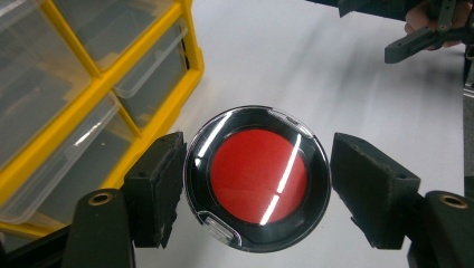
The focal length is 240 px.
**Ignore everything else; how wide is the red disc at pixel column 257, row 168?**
3.3 centimetres

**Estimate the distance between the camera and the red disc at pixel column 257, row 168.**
8.5 centimetres

